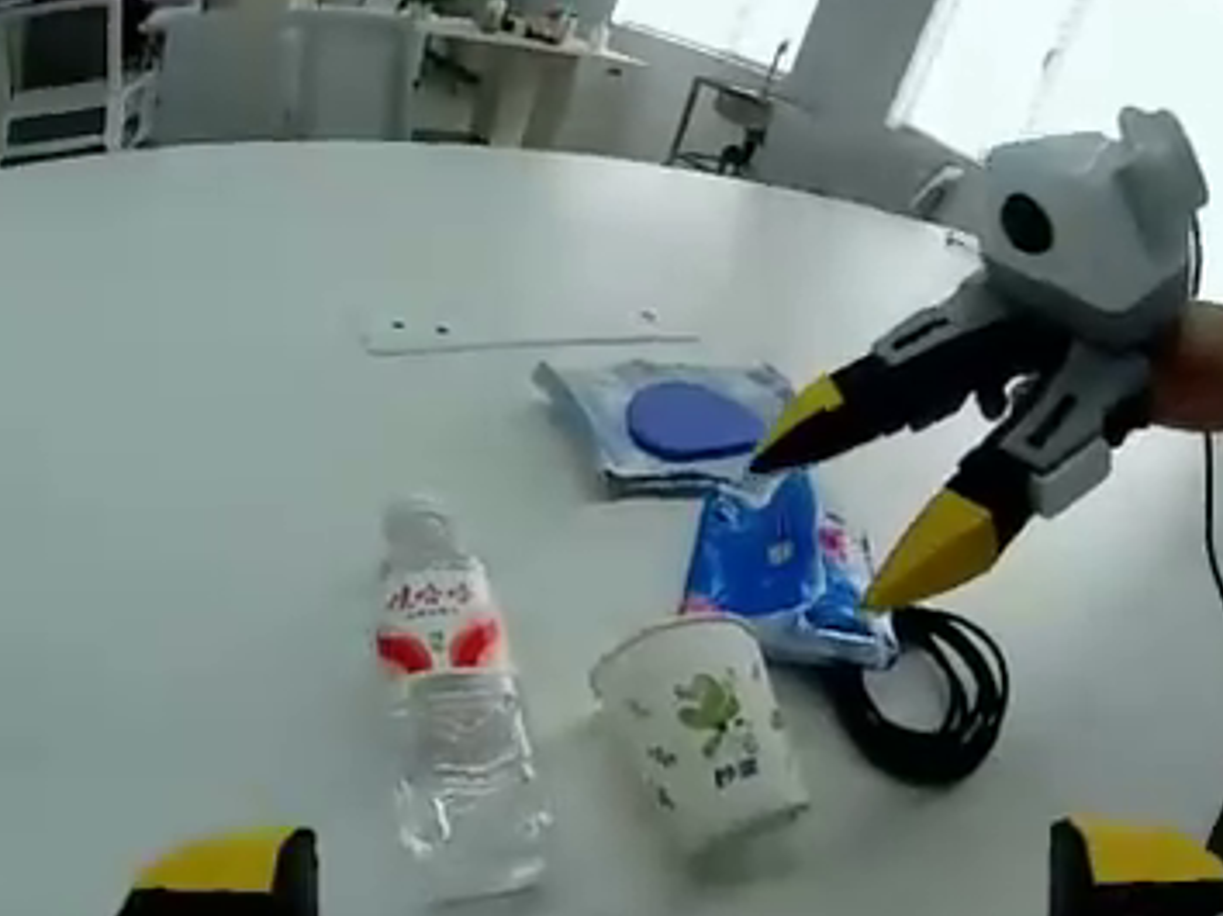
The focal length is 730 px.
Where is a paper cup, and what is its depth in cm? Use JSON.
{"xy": [685, 696], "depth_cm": 26.2}
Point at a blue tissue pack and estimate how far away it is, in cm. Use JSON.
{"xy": [779, 565], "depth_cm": 40.3}
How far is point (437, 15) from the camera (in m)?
2.706
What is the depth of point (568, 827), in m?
0.263
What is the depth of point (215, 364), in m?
0.402
